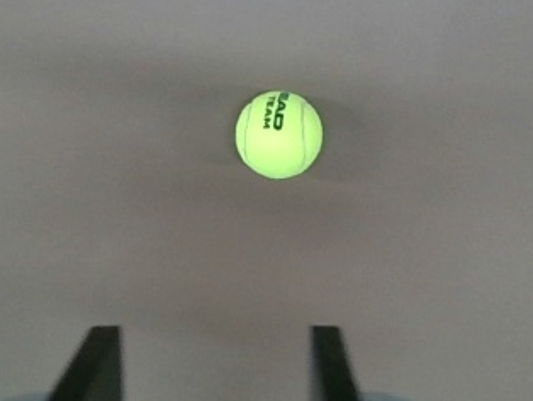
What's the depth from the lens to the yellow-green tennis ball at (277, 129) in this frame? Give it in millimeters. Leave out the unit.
461
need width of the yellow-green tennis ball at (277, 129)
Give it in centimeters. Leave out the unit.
6.1
